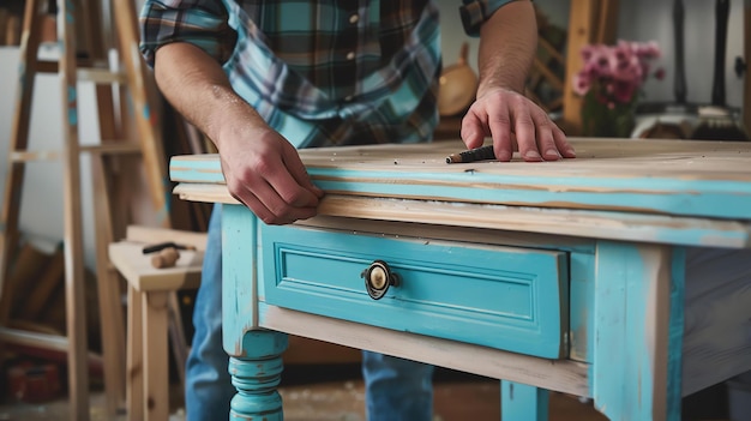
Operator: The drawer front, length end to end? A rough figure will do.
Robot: 0.3m
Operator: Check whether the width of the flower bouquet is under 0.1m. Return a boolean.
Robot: false
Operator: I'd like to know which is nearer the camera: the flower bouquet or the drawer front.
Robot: the drawer front
